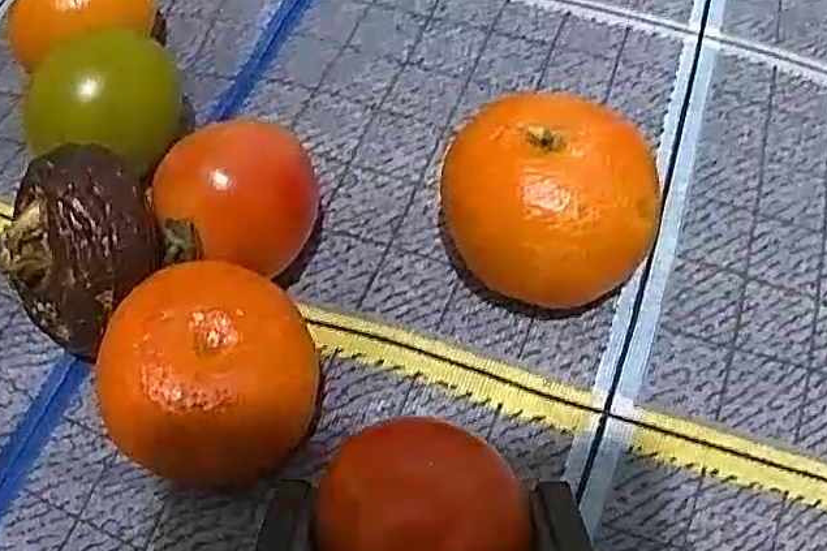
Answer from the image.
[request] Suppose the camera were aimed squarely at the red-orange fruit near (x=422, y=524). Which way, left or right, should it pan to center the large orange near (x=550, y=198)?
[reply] right
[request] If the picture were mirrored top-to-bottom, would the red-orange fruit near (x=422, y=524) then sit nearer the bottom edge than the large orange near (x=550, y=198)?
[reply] no
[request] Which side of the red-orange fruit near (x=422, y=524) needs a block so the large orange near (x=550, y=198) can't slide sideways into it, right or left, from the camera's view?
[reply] right
